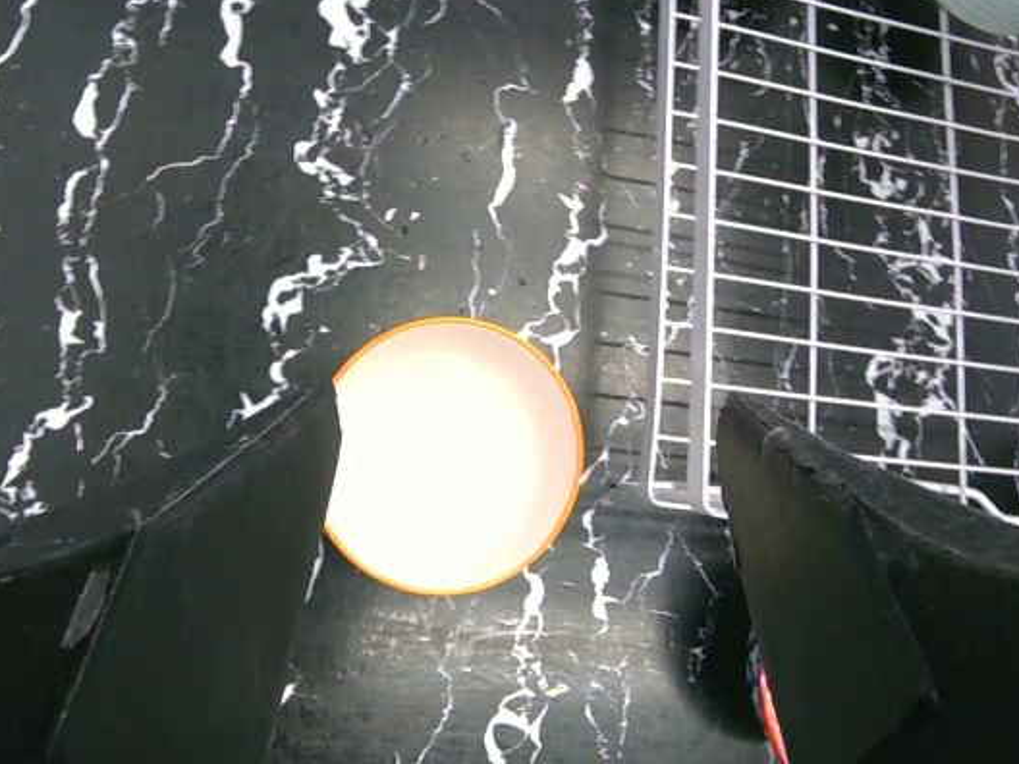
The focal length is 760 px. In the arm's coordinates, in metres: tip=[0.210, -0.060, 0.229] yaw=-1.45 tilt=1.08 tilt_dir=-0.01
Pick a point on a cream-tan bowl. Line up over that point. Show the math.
Cream-tan bowl: pixel (460, 456)
Where the gripper would land: (424, 428)
Error right in the picture ~ 0.017 m
Error up in the picture ~ -0.012 m
Picture right, in the arm's axes = (cos(yaw), sin(yaw)) = (cos(-1.45), sin(-1.45)) = (0.121, -0.993)
Picture up, in the arm's axes = (-sin(yaw), cos(yaw)) = (0.993, 0.121)
Move = error right * picture right + error up * picture up = 0.017 * (0.121, -0.993) + (-0.012) * (0.993, 0.121) = (-0.010, -0.018) m
Target = tip + move = (0.210, -0.060) + (-0.010, -0.018) = (0.200, -0.078) m
Length of the move = sqrt((-0.010)**2 + (-0.018)**2) = 0.021 m
Lined up to begin with (within 0.02 m)? 0.021 >= 0.02, so no
